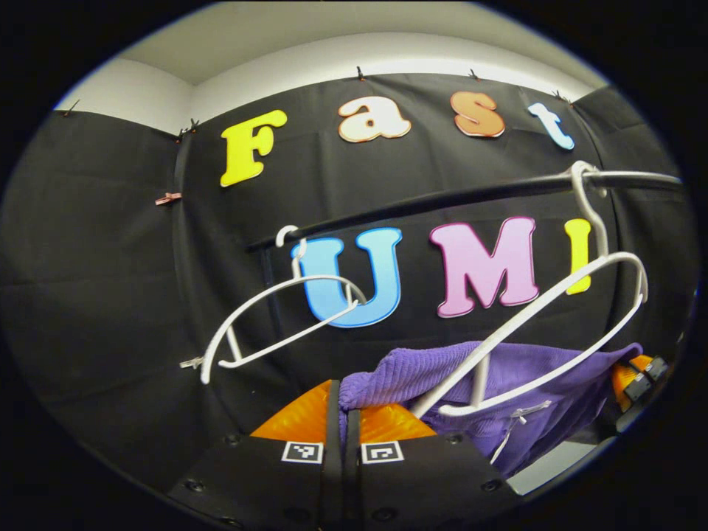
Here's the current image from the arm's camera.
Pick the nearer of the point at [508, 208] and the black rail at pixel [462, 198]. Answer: the black rail at pixel [462, 198]
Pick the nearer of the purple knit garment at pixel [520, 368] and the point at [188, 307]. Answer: the purple knit garment at pixel [520, 368]
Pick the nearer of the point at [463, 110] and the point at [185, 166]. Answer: the point at [463, 110]
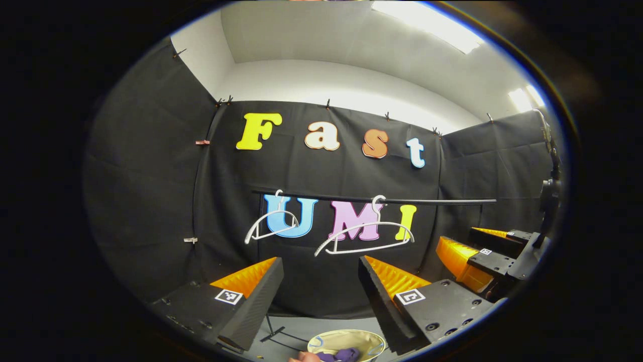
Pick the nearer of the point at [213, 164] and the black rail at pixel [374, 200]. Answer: the black rail at pixel [374, 200]
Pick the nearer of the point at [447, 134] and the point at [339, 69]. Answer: the point at [447, 134]
